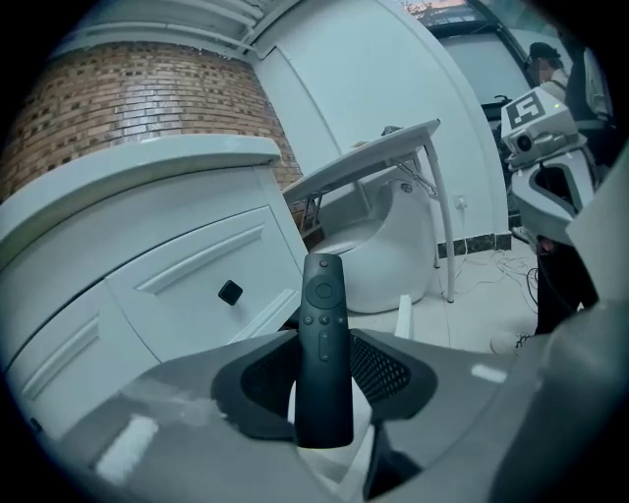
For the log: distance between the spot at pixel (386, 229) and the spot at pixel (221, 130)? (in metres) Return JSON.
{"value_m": 1.064}

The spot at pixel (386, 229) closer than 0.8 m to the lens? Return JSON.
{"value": true}

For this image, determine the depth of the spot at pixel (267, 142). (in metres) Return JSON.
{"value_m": 0.271}

